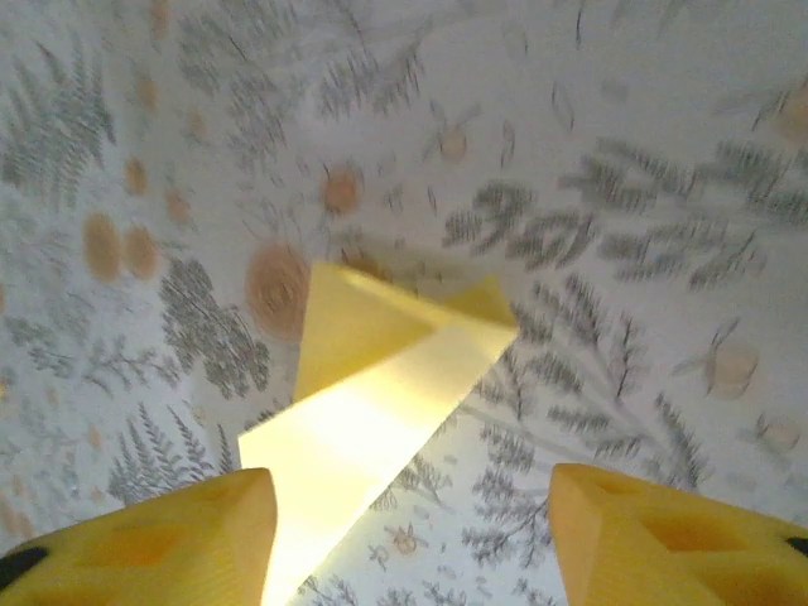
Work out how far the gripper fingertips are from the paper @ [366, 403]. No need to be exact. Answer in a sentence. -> Right now, the paper @ [366, 403] is 7cm from the gripper tips.
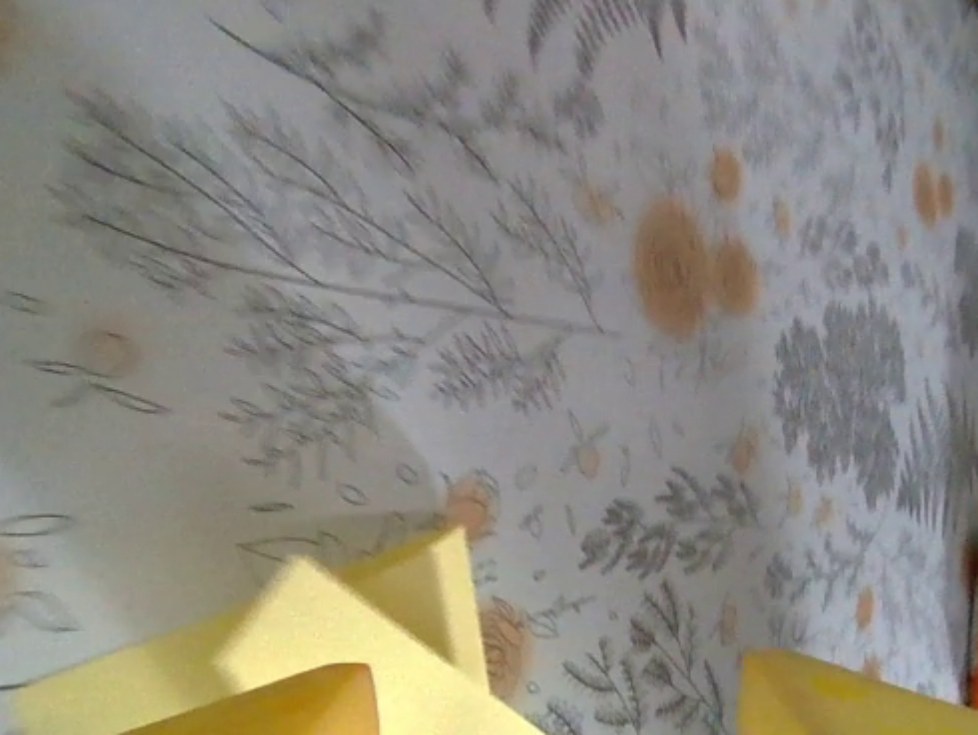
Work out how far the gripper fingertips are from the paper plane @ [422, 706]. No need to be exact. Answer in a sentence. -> Right now, the paper plane @ [422, 706] is 7cm from the gripper tips.
